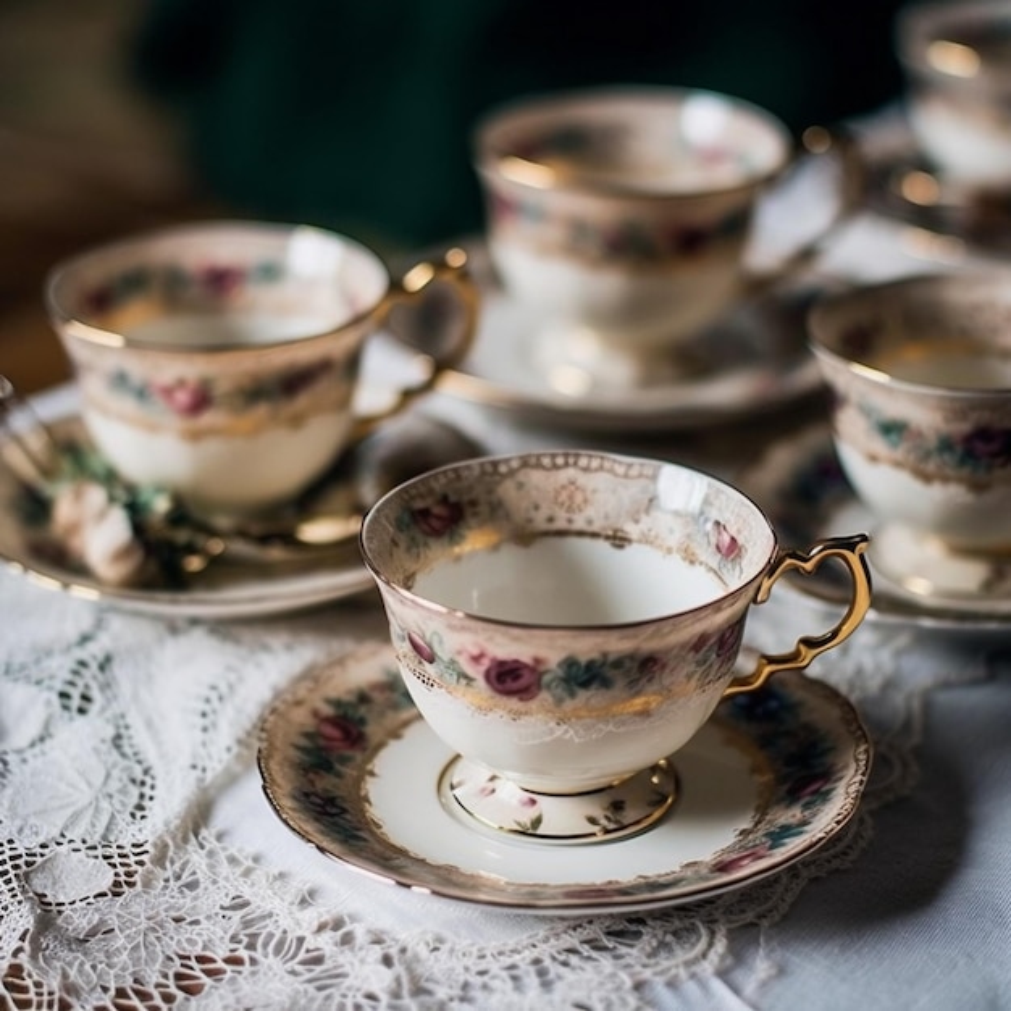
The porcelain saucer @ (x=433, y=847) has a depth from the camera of 55.8 cm.
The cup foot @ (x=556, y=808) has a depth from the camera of 57.0 cm.
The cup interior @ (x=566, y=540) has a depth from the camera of 61.4 cm.
